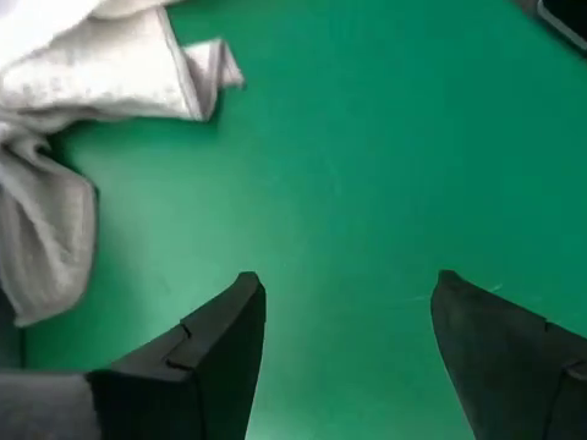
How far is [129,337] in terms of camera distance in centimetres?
19.5

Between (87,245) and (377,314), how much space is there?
5.92 inches

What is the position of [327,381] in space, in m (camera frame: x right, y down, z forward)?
(0.016, 0.075, 0.181)

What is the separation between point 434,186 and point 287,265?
89 mm

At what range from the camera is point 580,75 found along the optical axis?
22.6 cm

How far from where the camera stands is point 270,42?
0.250 m

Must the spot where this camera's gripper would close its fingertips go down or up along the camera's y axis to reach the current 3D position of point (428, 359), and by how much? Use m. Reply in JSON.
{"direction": "down", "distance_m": 0.045}

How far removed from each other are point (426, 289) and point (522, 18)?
0.187 meters

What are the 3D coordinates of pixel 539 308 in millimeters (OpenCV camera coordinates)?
(118, 43, 183)

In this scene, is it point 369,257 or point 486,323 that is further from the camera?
point 369,257

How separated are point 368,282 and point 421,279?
2.6 cm

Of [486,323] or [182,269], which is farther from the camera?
[182,269]

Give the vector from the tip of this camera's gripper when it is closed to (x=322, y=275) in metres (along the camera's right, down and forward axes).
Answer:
(0.000, 0.008, 0.089)

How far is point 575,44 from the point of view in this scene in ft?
0.748

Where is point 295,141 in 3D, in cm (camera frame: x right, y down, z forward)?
(0.1, -4.5, 22.5)

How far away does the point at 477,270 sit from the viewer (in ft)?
0.632

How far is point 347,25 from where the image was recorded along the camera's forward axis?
250 mm

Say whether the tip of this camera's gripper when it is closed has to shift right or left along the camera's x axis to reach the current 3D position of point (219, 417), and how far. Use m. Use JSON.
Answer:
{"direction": "left", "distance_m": 0.028}

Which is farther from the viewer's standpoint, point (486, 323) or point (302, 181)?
point (302, 181)

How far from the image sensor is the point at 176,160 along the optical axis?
0.227 meters

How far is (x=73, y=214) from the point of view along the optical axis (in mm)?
210

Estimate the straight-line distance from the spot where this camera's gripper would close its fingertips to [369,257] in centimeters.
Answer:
9.4

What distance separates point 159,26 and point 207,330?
0.221m

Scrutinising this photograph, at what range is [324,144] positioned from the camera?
8.77 inches
